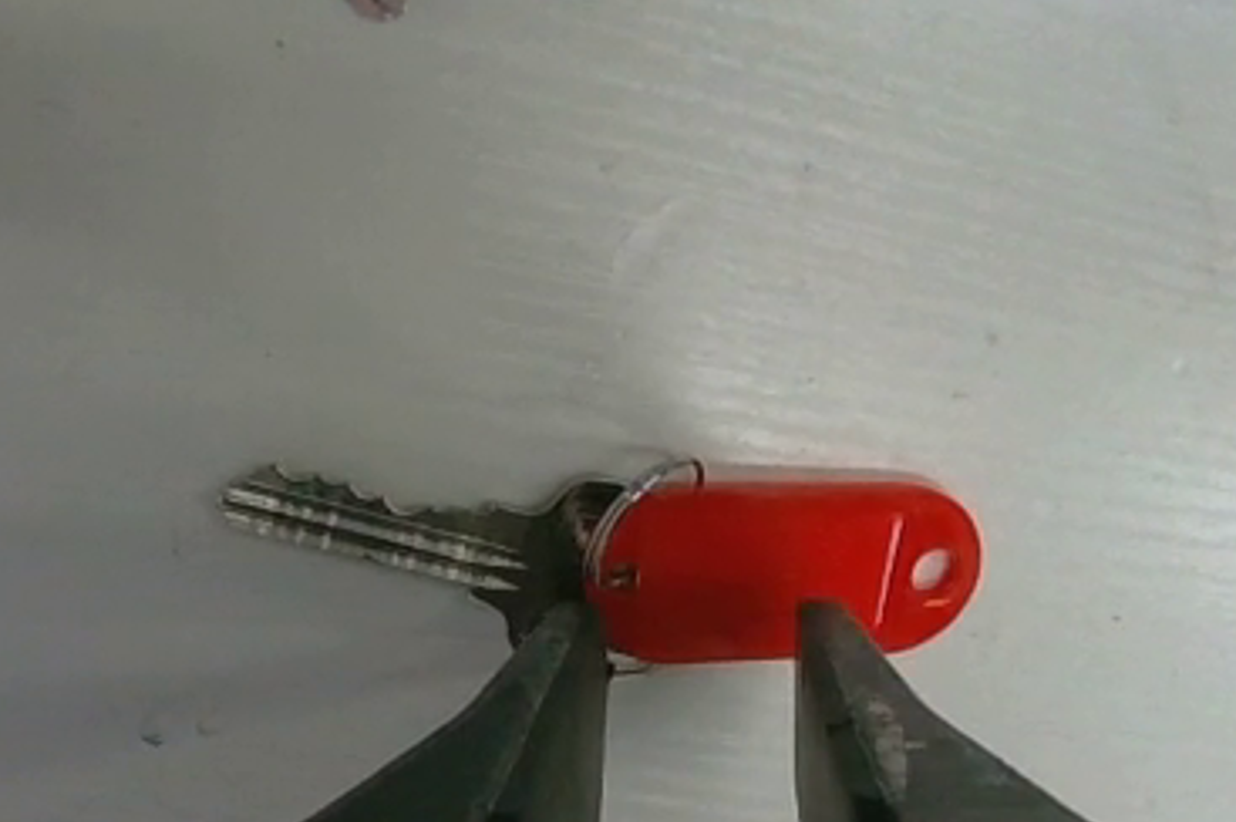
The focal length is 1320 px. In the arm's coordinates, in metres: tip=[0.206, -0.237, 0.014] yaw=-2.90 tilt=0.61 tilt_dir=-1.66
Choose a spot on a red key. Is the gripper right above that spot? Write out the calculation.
Red key: at (705, 571)
Going straight down, the gripper lands at: (693, 621)
Error right in the image: about 0.001 m
Error up in the image: about 0.006 m
Image right, in the arm's axes = (cos(yaw), sin(yaw)) = (cos(-2.90), sin(-2.90)) = (-0.971, -0.239)
Image up, in the arm's axes = (-sin(yaw), cos(yaw)) = (0.239, -0.971)
Move = error right * image right + error up * image up = 0.001 * (-0.971, -0.239) + 0.006 * (0.239, -0.971) = (0.000, -0.006) m
Goal = tip + move = (0.206, -0.237) + (0.000, -0.006) = (0.206, -0.243) m
Length of the move = sqrt(0.000^2 + (-0.006)^2) = 0.006 m
Lined up (within 0.02 m)? 0.006 < 0.02, so yes
